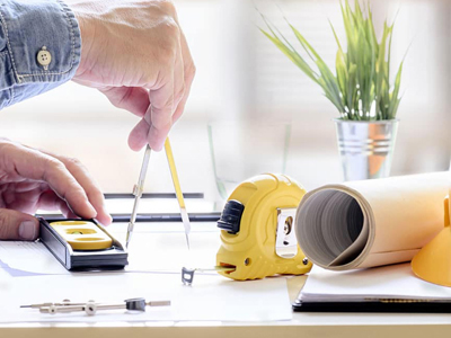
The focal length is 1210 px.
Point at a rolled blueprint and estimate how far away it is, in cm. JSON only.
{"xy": [371, 220], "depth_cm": 108.4}
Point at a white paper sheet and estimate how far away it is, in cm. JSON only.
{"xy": [123, 286], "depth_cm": 109.8}
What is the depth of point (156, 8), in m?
1.194
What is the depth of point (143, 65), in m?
1.162
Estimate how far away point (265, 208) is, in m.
1.114
